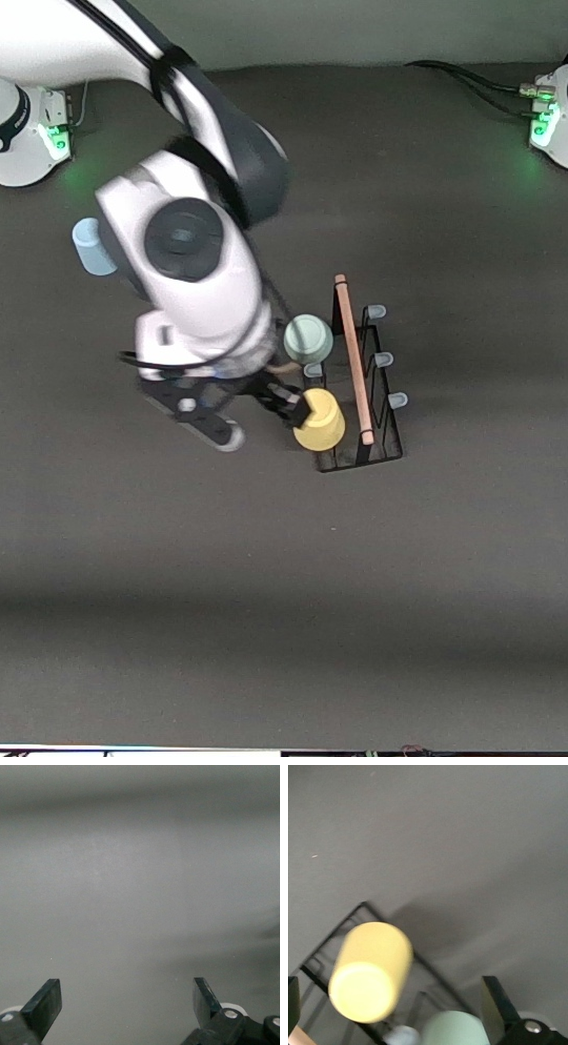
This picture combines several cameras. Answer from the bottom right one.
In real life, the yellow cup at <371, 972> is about 0.096 meters long.
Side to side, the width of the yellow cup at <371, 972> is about 0.064 meters.
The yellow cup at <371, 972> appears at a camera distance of 0.256 meters.
